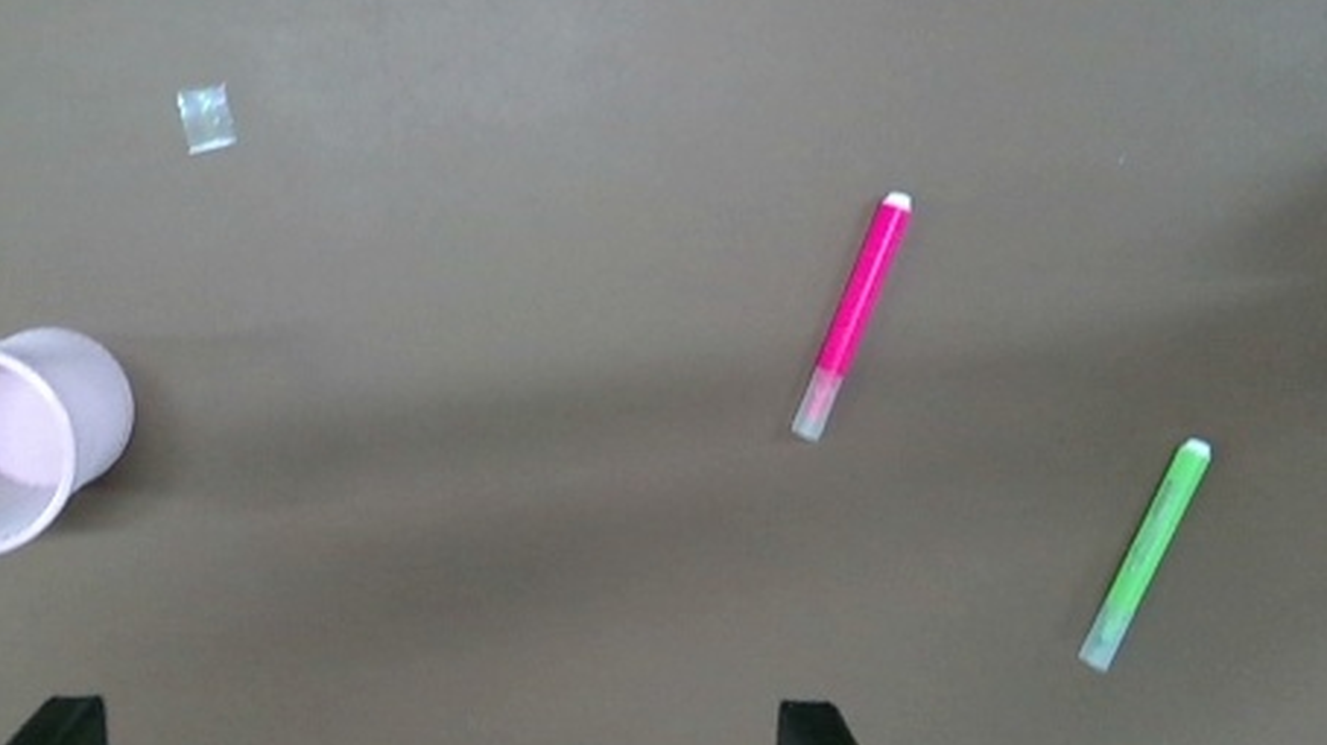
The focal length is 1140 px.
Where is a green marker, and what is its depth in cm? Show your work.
Location: (1188, 468)
Endpoints: (1091, 664), (1200, 441)
Size in pixels = sqrt((1200 - 1091)^2 + (664 - 441)^2) = 248 px
Real size ≈ 13.2 cm
Depth = focal length * real size / size in pixels = 1140 * 13.2 / 248 = 60.7 cm
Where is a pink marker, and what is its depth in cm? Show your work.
Location: (895, 211)
Endpoints: (804, 436), (901, 194)
Size in pixels = sqrt((901 - 804)^2 + (436 - 194)^2) = 261 px
Real size ≈ 13.1 cm
Depth = focal length * real size / size in pixels = 1140 * 13.1 / 261 = 57.2 cm
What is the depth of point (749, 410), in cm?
58.2
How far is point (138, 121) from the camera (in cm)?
55.1
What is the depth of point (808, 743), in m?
0.137
